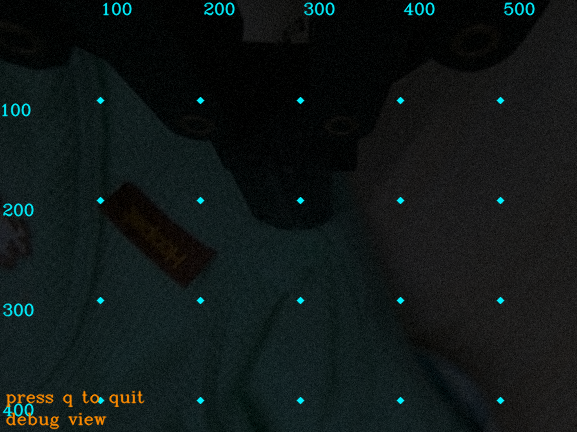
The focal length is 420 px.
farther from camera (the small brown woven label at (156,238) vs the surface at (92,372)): the surface at (92,372)
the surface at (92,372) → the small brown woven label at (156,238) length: 0.058 metres
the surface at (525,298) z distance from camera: 0.116 metres
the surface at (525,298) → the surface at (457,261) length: 0.023 metres
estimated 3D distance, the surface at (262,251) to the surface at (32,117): 0.061 metres
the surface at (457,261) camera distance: 0.116 metres
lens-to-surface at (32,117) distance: 0.103 metres
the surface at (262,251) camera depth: 0.105 metres
